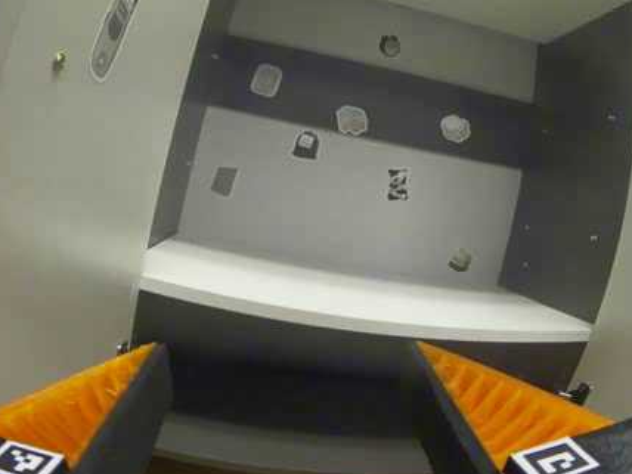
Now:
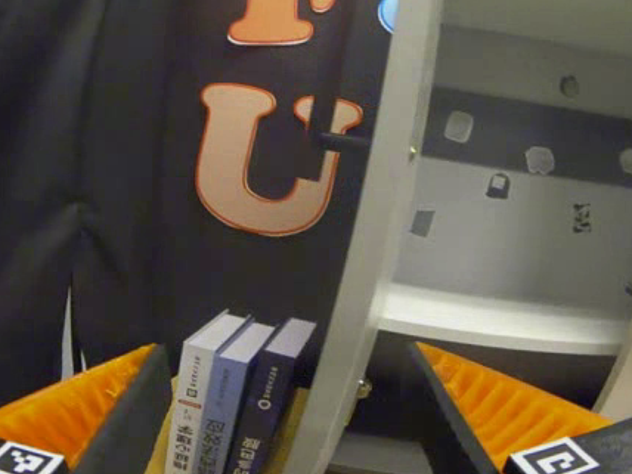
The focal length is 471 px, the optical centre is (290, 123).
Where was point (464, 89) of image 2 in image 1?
[273, 41]
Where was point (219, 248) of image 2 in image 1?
hidden
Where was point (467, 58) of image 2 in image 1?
[280, 10]
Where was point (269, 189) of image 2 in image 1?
hidden
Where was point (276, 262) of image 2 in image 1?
hidden
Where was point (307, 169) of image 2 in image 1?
hidden
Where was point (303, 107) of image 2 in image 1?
hidden
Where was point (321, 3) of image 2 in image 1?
out of view
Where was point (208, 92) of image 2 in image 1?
hidden
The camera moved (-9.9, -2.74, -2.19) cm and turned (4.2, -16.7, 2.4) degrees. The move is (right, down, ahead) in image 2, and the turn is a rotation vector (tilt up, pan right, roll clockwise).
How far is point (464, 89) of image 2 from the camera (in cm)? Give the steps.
In image 1: (273, 41)
Lens distortion: too large to triangulate
Estimated depth ≈ 66.6 cm
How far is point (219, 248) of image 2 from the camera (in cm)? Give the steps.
In image 1: hidden, so can't triangulate
Estimated depth ≈ 95.7 cm
